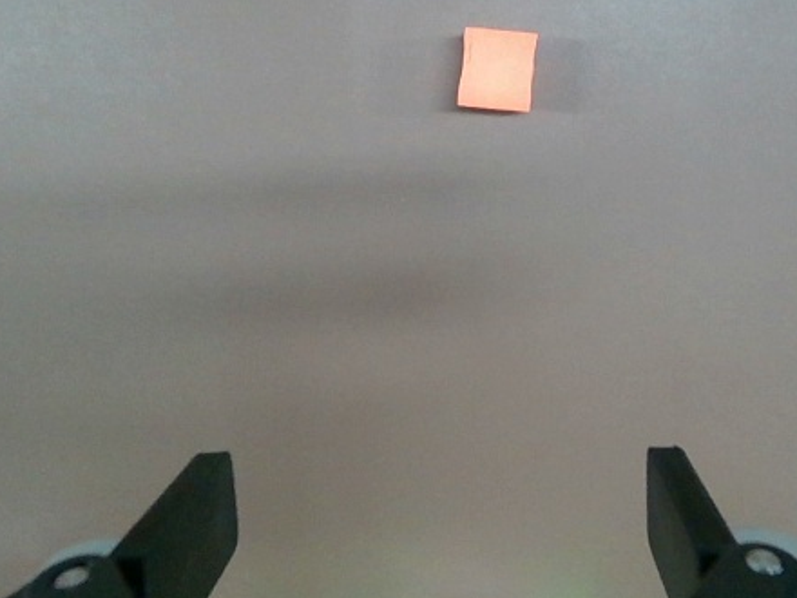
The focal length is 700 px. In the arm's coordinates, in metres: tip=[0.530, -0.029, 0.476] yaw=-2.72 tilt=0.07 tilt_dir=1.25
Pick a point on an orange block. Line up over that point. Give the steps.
Orange block: pixel (497, 55)
Where the gripper would land: (497, 178)
Offset right in the picture ≈ 0.003 m
Offset up in the picture ≈ 0.109 m
Picture right, in the arm's axes = (cos(yaw), sin(yaw)) = (cos(-2.72), sin(-2.72)) = (-0.912, -0.409)
Picture up, in the arm's axes = (-sin(yaw), cos(yaw)) = (0.409, -0.912)
Move = offset right × picture right + offset up × picture up = 0.003 × (-0.912, -0.409) + 0.109 × (0.409, -0.912) = (0.042, -0.101) m
Target = tip + move = (0.530, -0.029) + (0.042, -0.101) = (0.572, -0.130) m
Length of the move = √(0.042² + (-0.101)²) = 0.109 m
Lined up before moving (within 0.02 m)? 0.109 ≥ 0.02, so no
